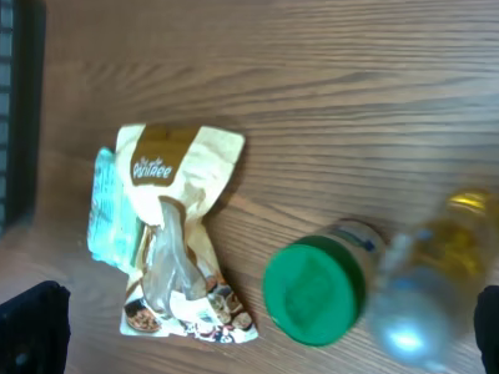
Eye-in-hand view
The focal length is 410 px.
The separation between the fingertips and the tan Pantree snack bag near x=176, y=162 measures 280 millimetres.
